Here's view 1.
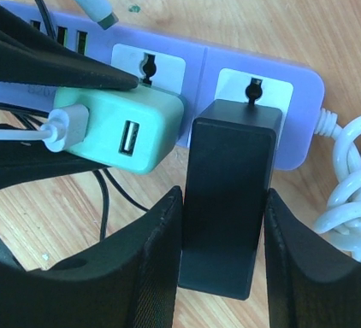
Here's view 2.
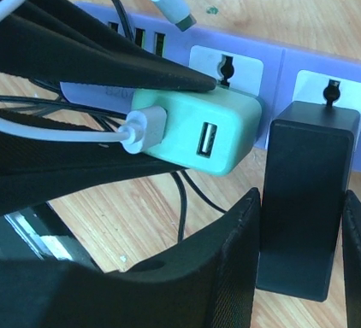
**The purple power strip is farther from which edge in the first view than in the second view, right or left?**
right

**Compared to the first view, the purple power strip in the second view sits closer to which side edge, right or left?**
right

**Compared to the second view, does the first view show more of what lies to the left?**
no

